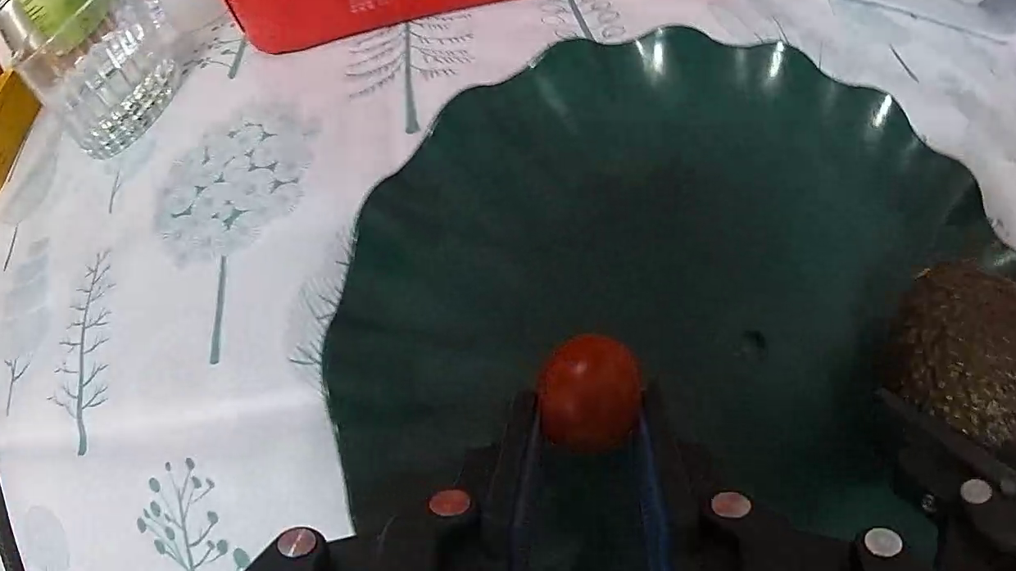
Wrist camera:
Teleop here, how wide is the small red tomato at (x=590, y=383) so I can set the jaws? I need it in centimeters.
approximately 2 centimeters

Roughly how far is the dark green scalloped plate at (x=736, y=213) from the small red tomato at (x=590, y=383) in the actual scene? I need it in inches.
approximately 3 inches

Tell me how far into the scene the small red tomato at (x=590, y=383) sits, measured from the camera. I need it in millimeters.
approximately 108 millimeters

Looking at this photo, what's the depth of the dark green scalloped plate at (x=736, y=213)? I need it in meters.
approximately 0.17 meters

